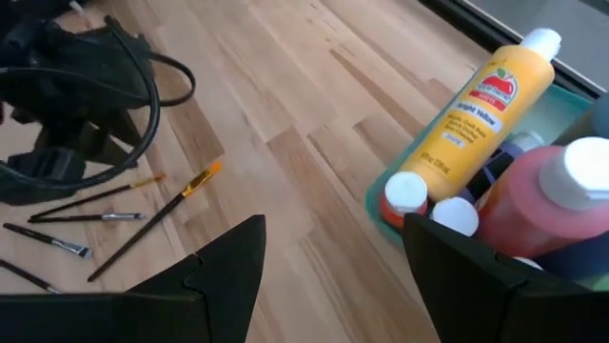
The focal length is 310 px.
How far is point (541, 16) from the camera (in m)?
1.42
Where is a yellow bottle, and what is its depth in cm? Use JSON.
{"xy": [512, 80], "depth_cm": 23.0}
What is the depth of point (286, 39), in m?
0.42
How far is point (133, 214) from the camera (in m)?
0.35
